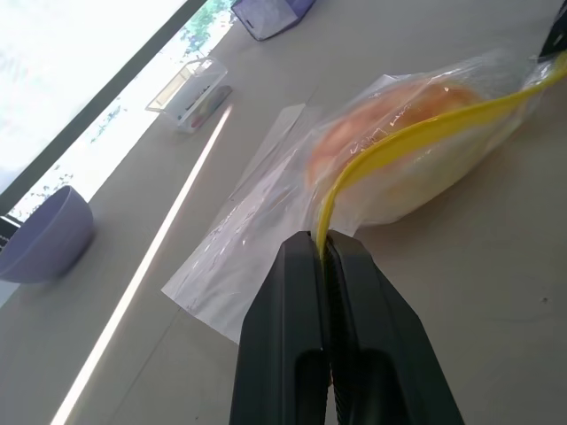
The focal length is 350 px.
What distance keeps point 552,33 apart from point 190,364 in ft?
0.87

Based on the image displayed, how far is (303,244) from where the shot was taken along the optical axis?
0.09 meters

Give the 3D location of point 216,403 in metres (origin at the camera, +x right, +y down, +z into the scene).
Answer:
(-0.034, 0.097, 0.183)

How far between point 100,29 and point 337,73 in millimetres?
645

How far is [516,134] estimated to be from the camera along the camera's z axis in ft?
0.55

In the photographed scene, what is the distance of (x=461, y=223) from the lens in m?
0.16

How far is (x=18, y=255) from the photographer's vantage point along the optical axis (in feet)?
1.45

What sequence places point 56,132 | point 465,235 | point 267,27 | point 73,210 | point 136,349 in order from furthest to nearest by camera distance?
point 56,132 > point 267,27 > point 73,210 > point 136,349 > point 465,235

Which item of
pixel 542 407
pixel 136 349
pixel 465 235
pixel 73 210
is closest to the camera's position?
pixel 542 407

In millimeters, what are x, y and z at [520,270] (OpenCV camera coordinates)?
(90, 20, 132)

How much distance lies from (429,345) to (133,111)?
2.839 ft

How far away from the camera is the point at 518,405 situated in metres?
0.11

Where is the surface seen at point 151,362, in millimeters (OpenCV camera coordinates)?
(-90, 99, 238)

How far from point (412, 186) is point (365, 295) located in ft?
0.33

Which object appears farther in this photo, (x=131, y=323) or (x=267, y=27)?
(x=267, y=27)

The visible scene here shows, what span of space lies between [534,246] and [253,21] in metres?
0.50

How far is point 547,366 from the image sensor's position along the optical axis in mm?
111

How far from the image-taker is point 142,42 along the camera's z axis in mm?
776

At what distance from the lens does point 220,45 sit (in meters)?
0.69

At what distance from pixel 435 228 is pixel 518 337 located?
57mm

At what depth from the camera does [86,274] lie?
1.311 feet

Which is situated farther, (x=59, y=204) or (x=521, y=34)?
(x=59, y=204)
